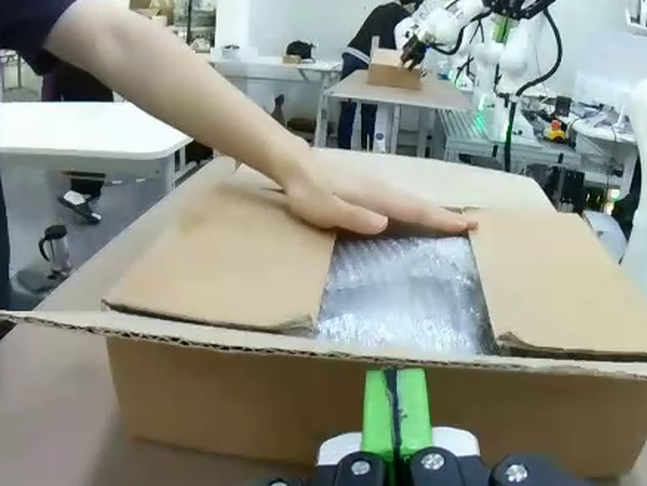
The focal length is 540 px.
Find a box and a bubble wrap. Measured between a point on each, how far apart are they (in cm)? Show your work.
Box: at (385, 70), depth ≈ 243.1 cm
Bubble wrap: at (406, 292), depth ≈ 35.1 cm
Gap in the image plane ≈ 86.6 cm
Depth gap = 243.1 - 35.1 = 208.0 cm
Total distance = sqrt(gap in the image plane^2 + depth gap^2) = sqrt(86.6^2 + 208.0^2) = 225.3 cm
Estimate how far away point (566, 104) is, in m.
2.678
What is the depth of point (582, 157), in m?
2.200
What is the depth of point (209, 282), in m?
0.322
